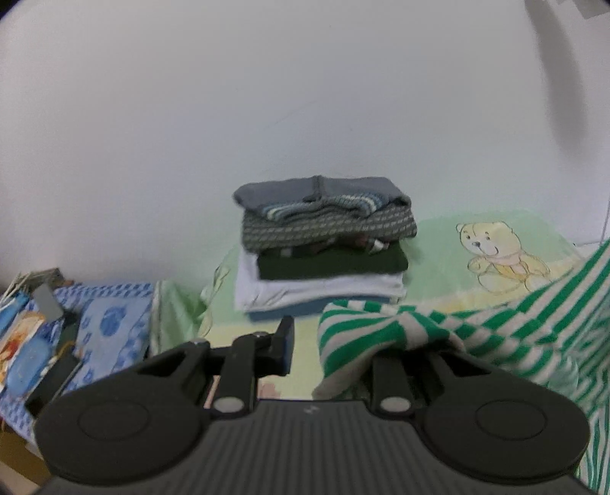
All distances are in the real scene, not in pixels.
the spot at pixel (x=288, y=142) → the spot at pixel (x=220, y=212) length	19 centimetres
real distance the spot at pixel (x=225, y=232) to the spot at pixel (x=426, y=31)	56 centimetres
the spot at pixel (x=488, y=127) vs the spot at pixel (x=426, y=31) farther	the spot at pixel (x=488, y=127)
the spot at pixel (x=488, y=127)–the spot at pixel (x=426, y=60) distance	20 centimetres
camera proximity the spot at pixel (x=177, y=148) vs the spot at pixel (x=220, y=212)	the spot at pixel (x=177, y=148)
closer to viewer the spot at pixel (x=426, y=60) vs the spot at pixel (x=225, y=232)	the spot at pixel (x=426, y=60)
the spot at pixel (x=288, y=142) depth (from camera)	48 centimetres
